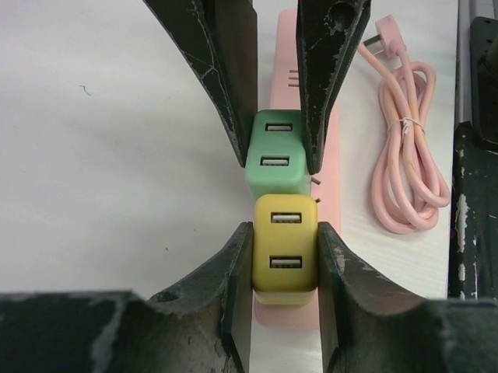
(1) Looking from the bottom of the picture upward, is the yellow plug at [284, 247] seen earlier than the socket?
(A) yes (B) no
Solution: A
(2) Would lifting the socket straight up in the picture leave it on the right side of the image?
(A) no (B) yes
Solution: B
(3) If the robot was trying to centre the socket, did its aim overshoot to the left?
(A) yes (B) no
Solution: A
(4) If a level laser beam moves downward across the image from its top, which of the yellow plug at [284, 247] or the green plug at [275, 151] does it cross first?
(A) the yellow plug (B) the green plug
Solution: B
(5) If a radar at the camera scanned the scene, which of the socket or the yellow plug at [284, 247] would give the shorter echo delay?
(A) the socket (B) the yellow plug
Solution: B
